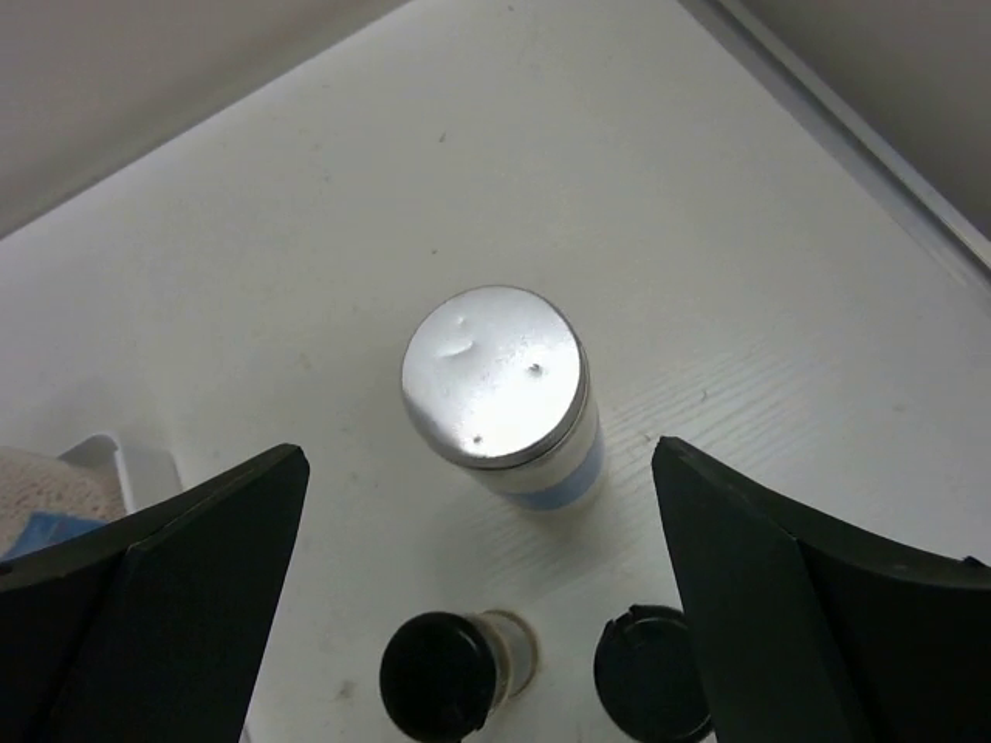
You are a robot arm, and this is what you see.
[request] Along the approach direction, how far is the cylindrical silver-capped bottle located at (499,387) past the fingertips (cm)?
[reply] 3.4 cm along the approach axis.
